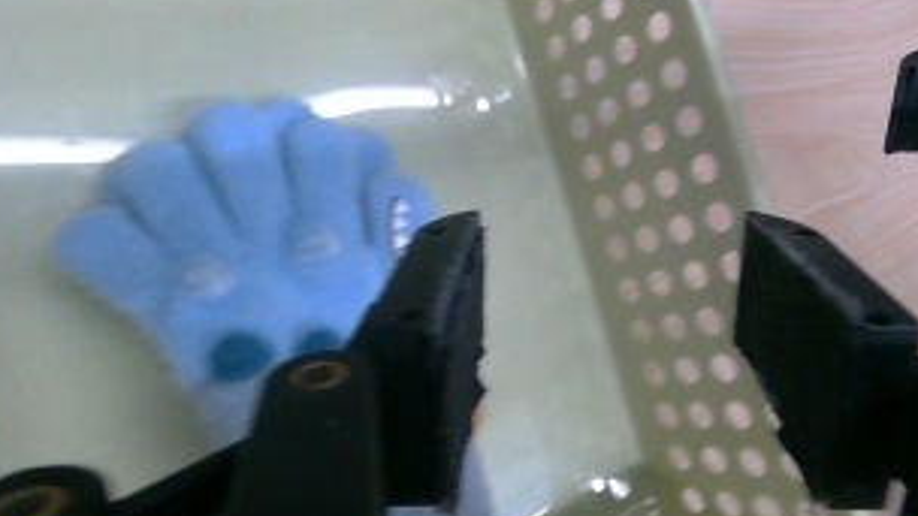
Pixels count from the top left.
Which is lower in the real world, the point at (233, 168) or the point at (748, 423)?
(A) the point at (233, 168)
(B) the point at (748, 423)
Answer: (A) the point at (233, 168)
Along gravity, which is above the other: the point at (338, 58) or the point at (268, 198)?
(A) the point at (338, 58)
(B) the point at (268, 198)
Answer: (B) the point at (268, 198)
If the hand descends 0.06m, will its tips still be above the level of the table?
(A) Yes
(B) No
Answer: (A) Yes
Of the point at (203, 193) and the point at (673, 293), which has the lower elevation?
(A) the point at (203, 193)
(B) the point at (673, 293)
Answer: (A) the point at (203, 193)
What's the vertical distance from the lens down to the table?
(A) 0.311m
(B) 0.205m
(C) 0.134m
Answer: (B) 0.205m
